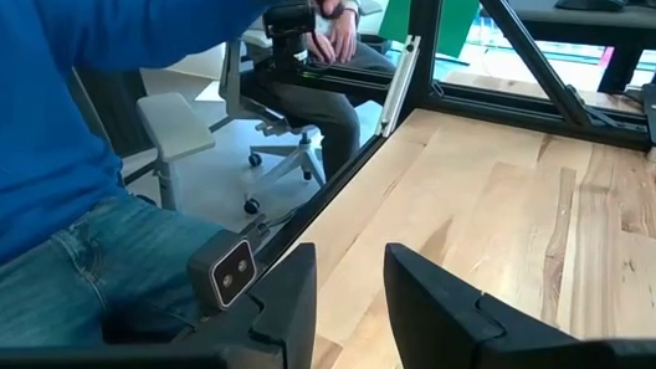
What's the distance between the surface at (47,316) and the surface at (231,71) (centimeters)?
Answer:
110.9
Compute the depth of the surface at (536,56) in camera coordinates. Report lengths in centimeters.
Answer:
53.0
Report the depth value at the surface at (285,328). Report lengths in centimeters.
Answer:
6.1
how far away is the surface at (47,316) from the camera in this shot
Report lengths in centimeters.
Answer:
52.5
